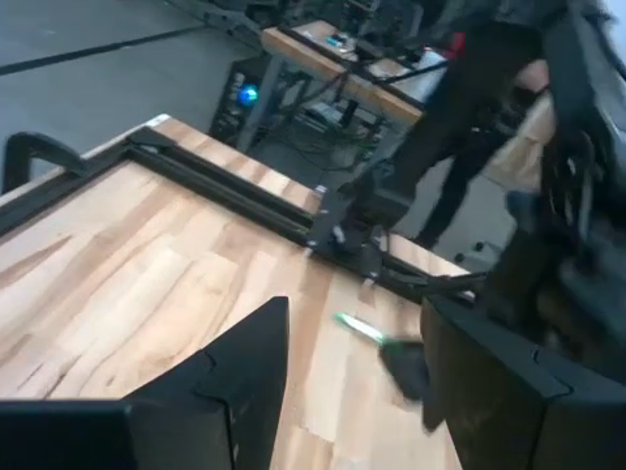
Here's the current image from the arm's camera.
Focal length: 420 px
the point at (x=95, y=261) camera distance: 476 millimeters
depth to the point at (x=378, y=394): 500 millimeters
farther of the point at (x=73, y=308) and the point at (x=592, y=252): the point at (x=73, y=308)
